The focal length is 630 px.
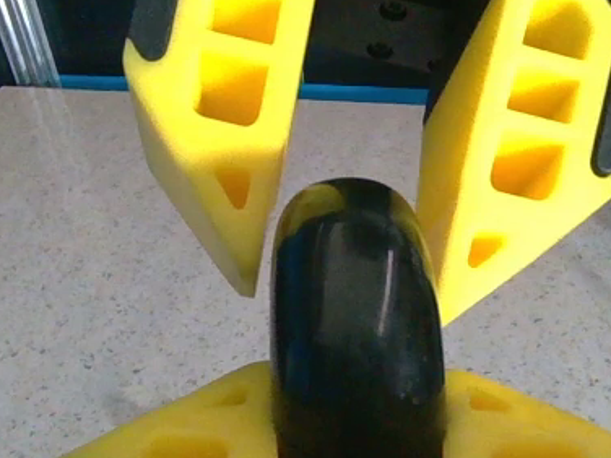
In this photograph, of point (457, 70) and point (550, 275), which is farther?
point (550, 275)

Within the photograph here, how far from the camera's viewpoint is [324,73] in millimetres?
734

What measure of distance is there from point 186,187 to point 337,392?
0.144 ft

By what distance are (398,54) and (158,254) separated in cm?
36.1

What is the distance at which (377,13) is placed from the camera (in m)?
0.144

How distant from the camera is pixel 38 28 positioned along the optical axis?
808 mm

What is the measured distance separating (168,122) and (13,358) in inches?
14.57

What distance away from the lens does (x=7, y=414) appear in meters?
0.376

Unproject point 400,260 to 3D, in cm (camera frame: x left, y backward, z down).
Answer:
(-1.1, -7.1, 0.4)

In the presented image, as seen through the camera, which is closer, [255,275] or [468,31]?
[255,275]

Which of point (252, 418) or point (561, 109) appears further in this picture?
point (561, 109)

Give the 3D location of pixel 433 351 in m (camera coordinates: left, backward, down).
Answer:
(-0.014, -0.070, 0.013)

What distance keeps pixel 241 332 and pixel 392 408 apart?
350 mm

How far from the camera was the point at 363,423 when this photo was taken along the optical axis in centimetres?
6.5

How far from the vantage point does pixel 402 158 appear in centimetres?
56.7

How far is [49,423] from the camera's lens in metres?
0.368

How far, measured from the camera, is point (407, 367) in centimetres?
6.6

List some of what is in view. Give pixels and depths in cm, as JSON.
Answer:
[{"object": "glossy black pebble-shaped plastic case", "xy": [358, 388], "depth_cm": 6.5}]
